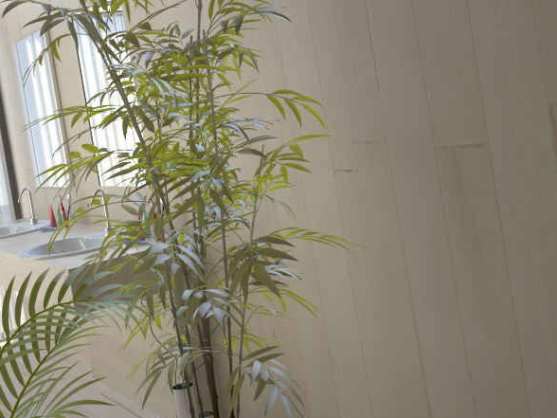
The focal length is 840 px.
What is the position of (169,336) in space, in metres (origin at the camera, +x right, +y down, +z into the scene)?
(-0.45, 0.52, 3.46)

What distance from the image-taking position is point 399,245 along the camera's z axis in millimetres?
2309

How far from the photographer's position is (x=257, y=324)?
3.09 m

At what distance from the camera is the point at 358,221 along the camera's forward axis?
2.44 m

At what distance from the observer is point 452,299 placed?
218 cm

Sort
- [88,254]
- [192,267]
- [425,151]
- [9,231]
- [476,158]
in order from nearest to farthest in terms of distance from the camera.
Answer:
[192,267], [476,158], [425,151], [88,254], [9,231]

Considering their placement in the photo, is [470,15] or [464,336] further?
[464,336]

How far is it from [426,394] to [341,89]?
2.86ft

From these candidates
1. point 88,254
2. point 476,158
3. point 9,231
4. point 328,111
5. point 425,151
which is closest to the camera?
point 476,158

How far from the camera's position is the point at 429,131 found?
2109 millimetres

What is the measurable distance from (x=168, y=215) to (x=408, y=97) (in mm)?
683

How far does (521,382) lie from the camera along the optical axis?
6.67 feet

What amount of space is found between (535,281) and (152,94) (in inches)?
39.4

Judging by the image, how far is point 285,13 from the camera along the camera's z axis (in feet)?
8.31

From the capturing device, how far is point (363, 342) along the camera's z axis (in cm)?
255

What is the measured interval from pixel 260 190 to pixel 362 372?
0.79 metres

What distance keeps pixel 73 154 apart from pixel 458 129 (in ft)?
3.01

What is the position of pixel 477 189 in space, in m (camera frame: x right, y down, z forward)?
(0.48, -0.05, 2.01)

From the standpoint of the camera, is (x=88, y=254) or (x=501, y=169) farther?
(x=88, y=254)

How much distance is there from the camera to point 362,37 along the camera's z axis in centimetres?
225

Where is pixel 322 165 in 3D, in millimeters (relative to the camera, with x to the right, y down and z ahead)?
(133, -132, 2534)

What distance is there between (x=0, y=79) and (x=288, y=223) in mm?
3362

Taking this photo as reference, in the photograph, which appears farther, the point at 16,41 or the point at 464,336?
the point at 16,41
